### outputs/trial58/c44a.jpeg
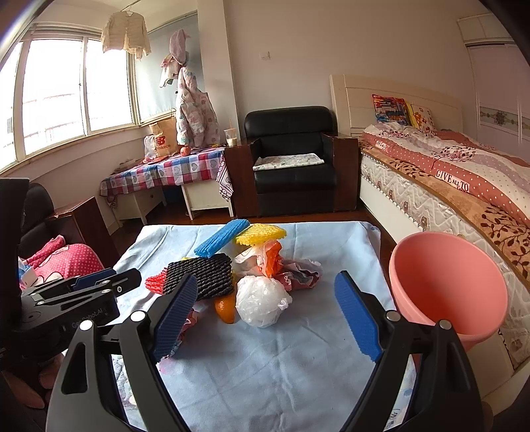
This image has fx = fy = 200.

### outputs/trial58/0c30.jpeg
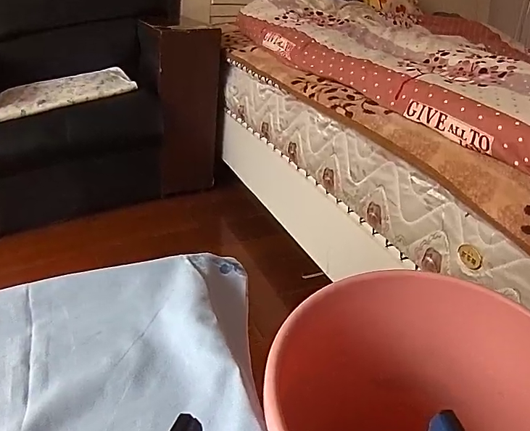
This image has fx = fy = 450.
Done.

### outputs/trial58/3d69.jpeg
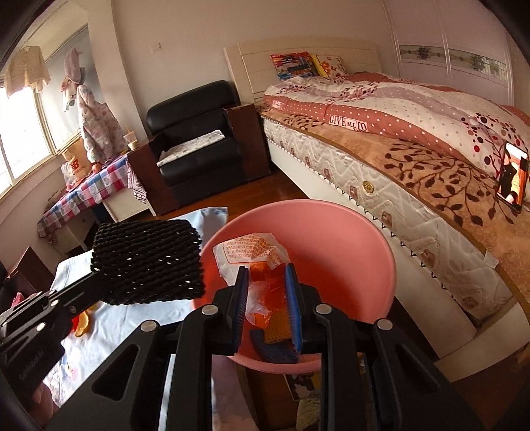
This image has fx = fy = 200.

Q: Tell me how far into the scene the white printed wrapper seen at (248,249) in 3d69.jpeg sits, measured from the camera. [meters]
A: 0.13 m
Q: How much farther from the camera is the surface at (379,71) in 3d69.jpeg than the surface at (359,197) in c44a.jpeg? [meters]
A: 0.26 m
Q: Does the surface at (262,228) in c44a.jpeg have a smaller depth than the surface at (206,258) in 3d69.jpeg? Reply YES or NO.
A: NO
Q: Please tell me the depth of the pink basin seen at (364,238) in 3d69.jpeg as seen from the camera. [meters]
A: 0.23 m
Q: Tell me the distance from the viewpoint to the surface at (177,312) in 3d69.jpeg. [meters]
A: 0.22 m
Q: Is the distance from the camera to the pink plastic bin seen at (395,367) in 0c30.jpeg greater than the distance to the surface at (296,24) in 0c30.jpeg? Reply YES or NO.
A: NO
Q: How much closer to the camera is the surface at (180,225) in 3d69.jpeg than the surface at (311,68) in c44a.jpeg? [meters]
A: 1.38 m
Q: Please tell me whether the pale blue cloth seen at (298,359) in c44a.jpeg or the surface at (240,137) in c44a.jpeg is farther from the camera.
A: the surface at (240,137) in c44a.jpeg
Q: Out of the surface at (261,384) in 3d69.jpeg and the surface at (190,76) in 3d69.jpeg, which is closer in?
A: the surface at (261,384) in 3d69.jpeg
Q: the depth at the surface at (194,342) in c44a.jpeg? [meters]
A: 0.21 m
